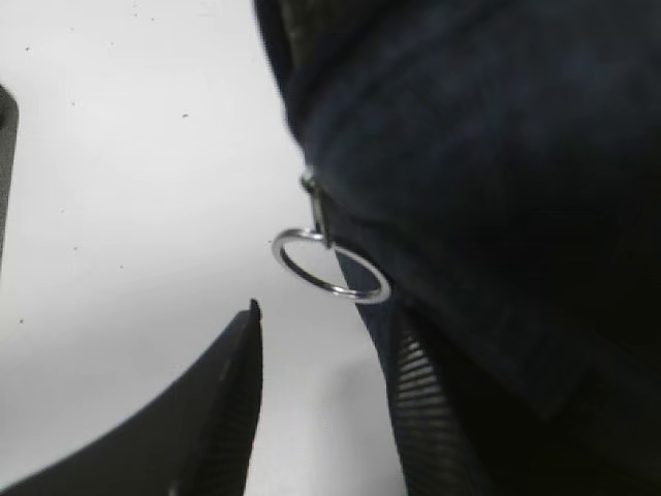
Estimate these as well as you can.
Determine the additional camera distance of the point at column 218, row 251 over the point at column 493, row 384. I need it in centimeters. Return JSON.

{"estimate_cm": 12.1}

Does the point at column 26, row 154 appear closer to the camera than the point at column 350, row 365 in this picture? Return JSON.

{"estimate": false}

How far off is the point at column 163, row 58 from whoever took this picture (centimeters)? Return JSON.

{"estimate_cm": 27.9}

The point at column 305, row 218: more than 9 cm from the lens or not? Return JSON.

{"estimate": true}

